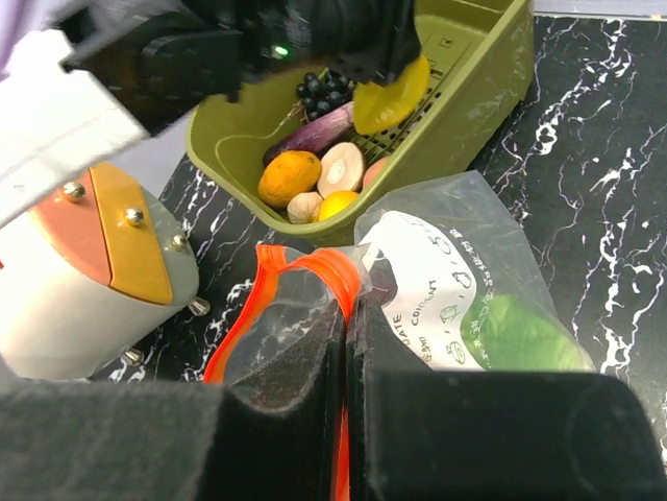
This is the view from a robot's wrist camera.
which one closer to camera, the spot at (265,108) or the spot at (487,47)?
the spot at (487,47)
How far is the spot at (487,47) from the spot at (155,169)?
0.592 m
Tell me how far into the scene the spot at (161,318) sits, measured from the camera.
0.580 m
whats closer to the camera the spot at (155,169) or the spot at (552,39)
the spot at (552,39)
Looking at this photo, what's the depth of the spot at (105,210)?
0.548 m
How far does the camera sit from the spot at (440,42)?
0.601 m
